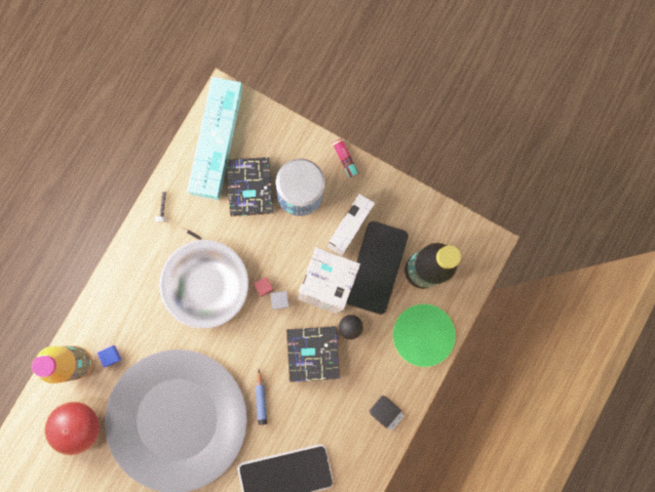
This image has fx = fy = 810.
Q1. Along the viewing direction, how far away is the can at (300, 186)?
A1. 4.0 feet

Q2. At what distance from the camera does the box at (250, 186) appear?
A2. 4.3 feet

Q3. Measure how far the can at (300, 186) and the box at (250, 186) are from each other.
A3. 0.4 feet

Q4. Depth reading at the surface at (85, 391)?
A4. 4.2 feet

Q5. Give me the depth of the block at (109, 355).
A5. 4.2 feet

